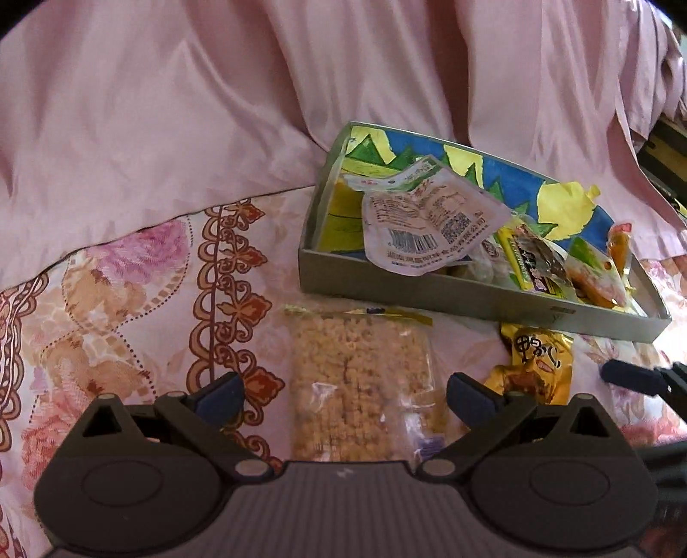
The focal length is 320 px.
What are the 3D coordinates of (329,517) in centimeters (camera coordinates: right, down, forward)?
(-0.3, 3.8, 4.6)

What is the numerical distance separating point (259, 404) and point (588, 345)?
0.786ft

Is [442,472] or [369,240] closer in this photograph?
[442,472]

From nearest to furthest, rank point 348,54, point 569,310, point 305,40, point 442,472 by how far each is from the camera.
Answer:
point 442,472 → point 569,310 → point 305,40 → point 348,54

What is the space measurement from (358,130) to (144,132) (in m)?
0.245

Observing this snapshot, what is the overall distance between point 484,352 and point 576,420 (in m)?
0.116

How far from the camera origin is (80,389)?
0.117 metres

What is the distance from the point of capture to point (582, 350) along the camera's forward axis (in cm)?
19.2

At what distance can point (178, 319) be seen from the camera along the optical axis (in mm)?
167

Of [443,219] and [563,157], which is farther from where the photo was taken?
[563,157]

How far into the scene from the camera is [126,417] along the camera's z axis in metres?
0.068

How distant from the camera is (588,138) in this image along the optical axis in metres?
0.346

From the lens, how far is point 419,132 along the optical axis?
371 mm

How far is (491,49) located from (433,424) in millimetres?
407

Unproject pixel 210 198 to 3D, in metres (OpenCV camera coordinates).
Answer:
(-0.116, -0.085, 0.245)

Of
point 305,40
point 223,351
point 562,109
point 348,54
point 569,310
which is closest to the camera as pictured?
point 223,351

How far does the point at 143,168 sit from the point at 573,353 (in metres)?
0.413

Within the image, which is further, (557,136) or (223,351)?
(557,136)

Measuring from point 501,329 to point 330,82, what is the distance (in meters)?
0.308

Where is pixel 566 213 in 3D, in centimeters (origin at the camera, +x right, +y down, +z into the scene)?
(29.4, -11.3, 34.0)

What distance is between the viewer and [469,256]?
0.635ft

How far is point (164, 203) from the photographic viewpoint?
0.755ft

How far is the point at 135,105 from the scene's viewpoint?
0.237 meters
